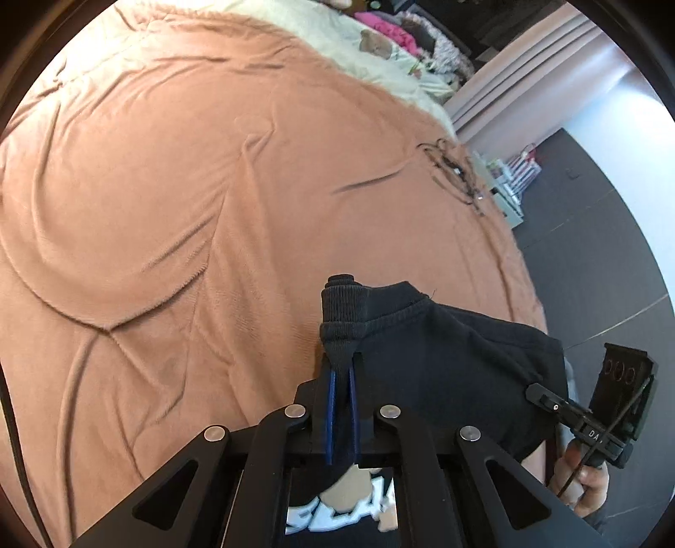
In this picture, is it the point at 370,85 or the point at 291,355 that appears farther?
the point at 370,85

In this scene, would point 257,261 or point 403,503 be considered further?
point 257,261

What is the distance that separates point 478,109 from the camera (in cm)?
101.8

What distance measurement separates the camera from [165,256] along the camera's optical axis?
0.510ft

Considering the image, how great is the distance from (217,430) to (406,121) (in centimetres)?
73.5

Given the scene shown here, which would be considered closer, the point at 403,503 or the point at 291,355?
the point at 403,503

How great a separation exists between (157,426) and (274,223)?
0.613 ft

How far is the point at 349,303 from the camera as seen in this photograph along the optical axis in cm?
11.6

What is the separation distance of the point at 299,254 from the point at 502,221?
2.407 feet

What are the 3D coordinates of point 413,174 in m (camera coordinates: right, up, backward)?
(0.140, 0.217, -0.443)

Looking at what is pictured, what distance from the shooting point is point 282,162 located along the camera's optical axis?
0.267 m

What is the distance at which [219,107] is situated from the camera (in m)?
0.257

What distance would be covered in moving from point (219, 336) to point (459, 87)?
5.671 feet

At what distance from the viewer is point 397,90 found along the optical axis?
610 millimetres

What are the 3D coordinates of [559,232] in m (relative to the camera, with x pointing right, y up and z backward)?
(1.306, 0.337, -1.104)

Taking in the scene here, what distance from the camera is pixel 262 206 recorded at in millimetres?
222

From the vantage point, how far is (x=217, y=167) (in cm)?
21.4
